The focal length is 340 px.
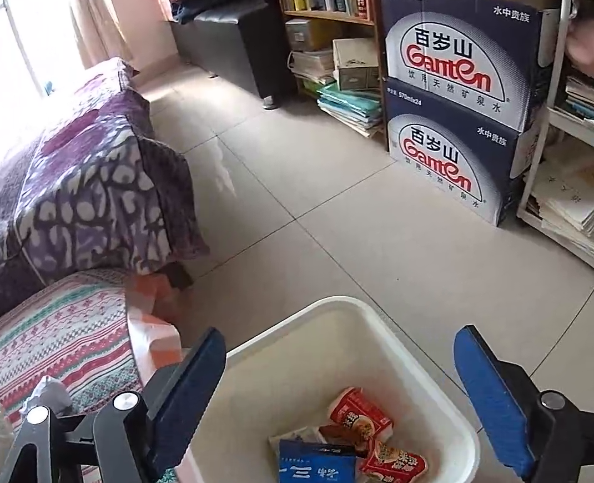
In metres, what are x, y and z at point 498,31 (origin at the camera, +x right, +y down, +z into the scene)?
(0.312, -0.344, 0.406)

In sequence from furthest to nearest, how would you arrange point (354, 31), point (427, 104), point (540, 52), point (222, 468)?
1. point (354, 31)
2. point (427, 104)
3. point (540, 52)
4. point (222, 468)

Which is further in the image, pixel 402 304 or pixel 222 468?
pixel 402 304

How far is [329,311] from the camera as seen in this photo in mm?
336

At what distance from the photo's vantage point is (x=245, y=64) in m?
1.103

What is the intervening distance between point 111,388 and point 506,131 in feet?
2.321

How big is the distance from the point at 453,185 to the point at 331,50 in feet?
1.931

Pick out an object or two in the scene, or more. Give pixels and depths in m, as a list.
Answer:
- blue carton (315, 472): 0.374 m
- white plastic waste bin (447, 413): 0.238 m

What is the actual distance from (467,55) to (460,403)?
60.0cm

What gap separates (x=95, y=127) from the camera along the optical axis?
615 millimetres

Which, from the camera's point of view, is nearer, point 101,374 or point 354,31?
point 101,374

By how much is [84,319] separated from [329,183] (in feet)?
2.138

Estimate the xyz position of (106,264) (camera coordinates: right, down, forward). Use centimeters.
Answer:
(-33.7, 4.0, 53.6)

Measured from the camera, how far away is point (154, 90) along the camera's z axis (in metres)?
1.843

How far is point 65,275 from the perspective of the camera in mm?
502

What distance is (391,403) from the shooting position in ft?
1.359

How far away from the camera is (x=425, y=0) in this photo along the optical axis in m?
0.489

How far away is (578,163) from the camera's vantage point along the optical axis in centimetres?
53.3
